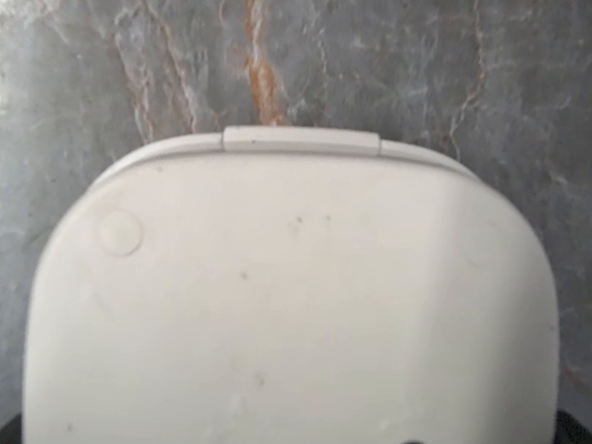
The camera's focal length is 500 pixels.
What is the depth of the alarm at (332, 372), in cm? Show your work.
Actual size ≈ 8.3 cm
Opposite edges: (24, 372), (558, 372)
Apparent size = 558 − 24 = 534 px
Distance from the camera = focal length × actual size / apparent size = 500 × 8.3 / 534 = 7.8 cm
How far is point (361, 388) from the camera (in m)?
0.072
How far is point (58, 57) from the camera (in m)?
0.114
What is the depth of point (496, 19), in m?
0.119
